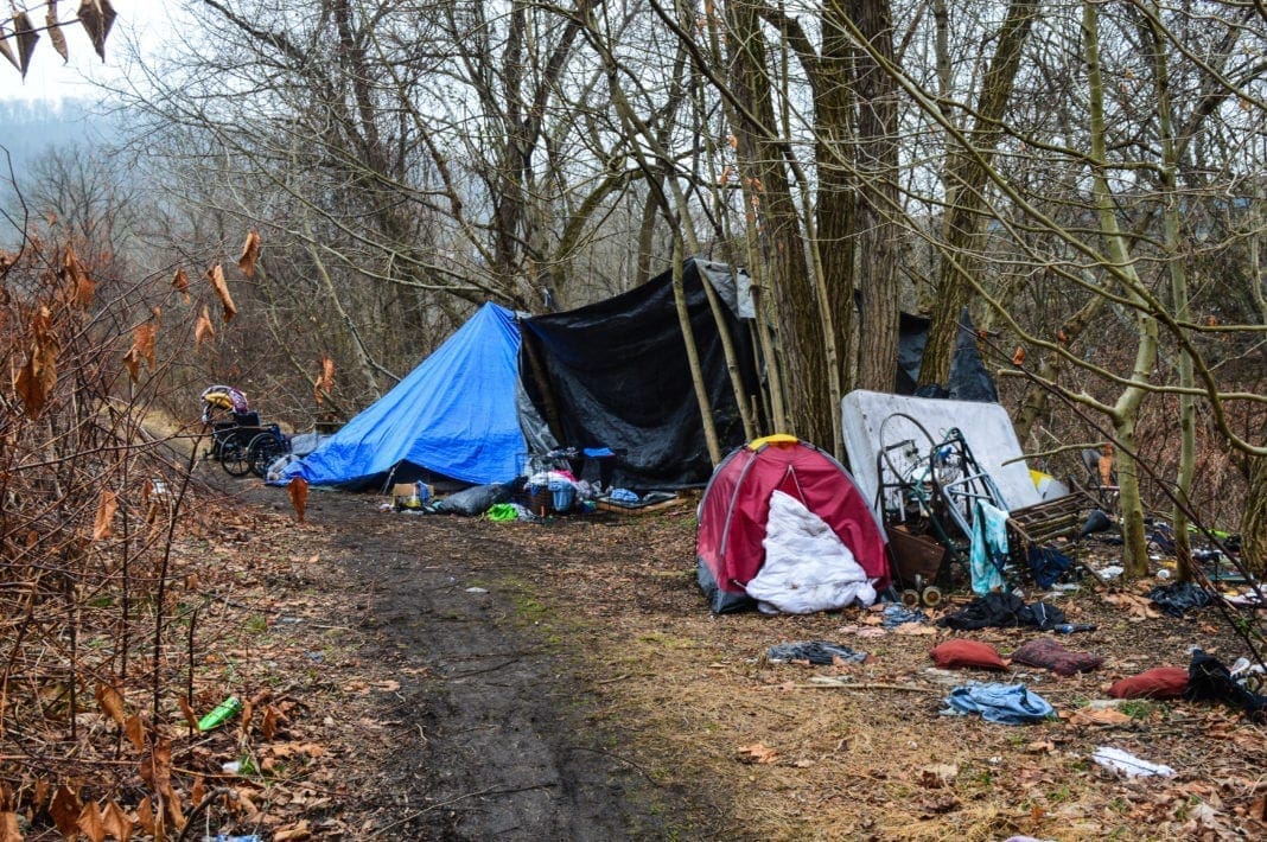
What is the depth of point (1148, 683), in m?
4.766
